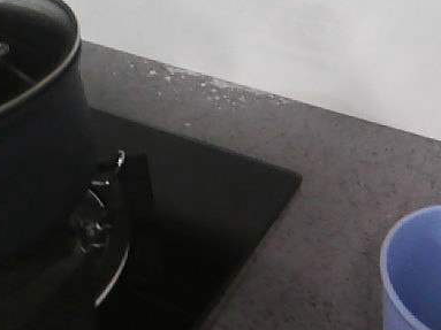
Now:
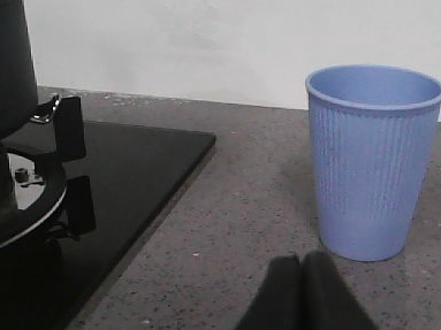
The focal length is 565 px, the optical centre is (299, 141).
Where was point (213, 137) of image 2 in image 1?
[298, 178]
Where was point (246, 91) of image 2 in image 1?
[352, 101]
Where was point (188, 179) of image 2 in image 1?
[258, 247]
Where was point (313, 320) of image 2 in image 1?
on the gripper
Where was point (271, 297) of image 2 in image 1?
on the gripper
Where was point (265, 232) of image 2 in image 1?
out of view
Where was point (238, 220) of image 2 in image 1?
out of view
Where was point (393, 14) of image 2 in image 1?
out of view
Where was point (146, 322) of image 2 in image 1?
out of view
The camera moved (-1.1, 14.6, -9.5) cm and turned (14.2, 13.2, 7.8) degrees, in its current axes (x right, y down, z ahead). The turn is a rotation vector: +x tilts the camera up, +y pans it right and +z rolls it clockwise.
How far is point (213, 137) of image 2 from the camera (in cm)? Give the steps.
Match in image 1: (298, 178)
Lens distortion: small
Corrected for the turn = (298, 178) rotated by (-14.2, -13.2, -7.8) degrees = (177, 336)
Shift in y = 336 - 137 = 199 px
Pixels from centre = 336 - 141 = 195 px
Depth = (focal length × move down - pixels from centre × move ahead) / shift = (565 × 14.6 - 195 × (-9.5)) / 199 = (8249 - (-1852.5)) / 199 = 10101.5 / 199 = 50.8 cm
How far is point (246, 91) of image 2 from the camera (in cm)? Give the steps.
Match in image 1: (352, 101)
Lens distortion: small
Corrected for the turn = (352, 101) rotated by (-14.2, -13.2, -7.8) degrees = (224, 245)
Shift in y = 245 - 91 = 154 px
Pixels from centre = 245 - 141 = 104 px
Depth = (focal length × move down - pixels from centre × move ahead) / shift = (565 × 14.6 - 104 × (-9.5)) / 154 = (8249 - (-988)) / 154 = 9237 / 154 = 60.0 cm
